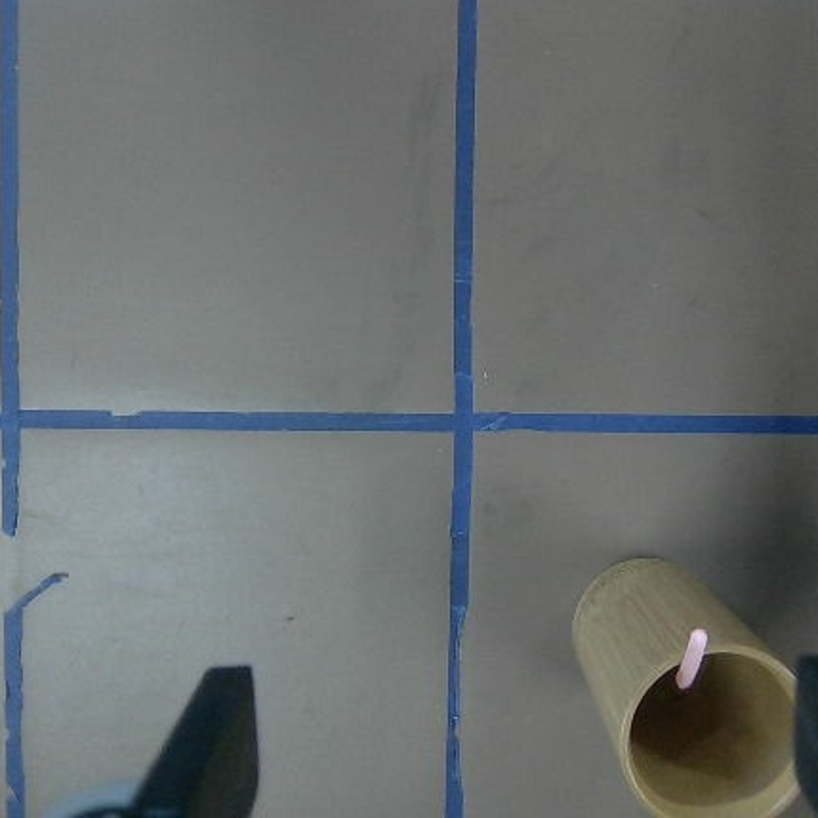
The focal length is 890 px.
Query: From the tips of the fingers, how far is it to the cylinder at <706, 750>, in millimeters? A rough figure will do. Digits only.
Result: 319
